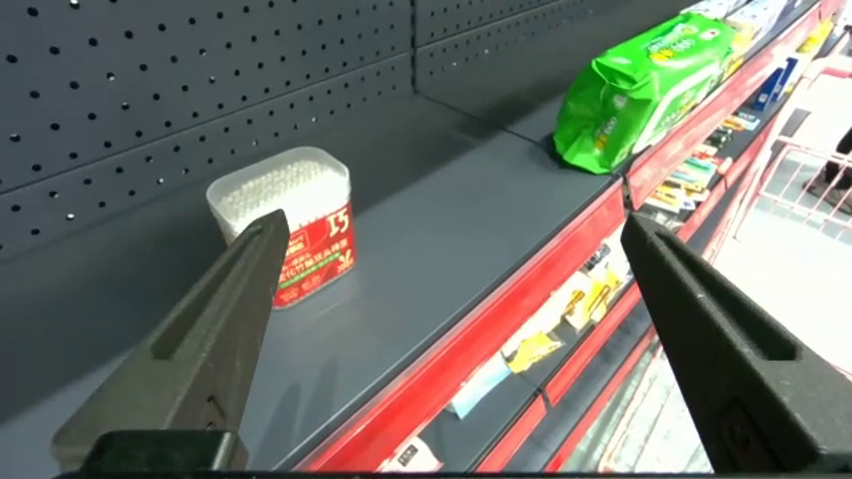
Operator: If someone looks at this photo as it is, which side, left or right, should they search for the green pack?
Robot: Right
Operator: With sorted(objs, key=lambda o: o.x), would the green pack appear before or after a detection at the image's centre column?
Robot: After
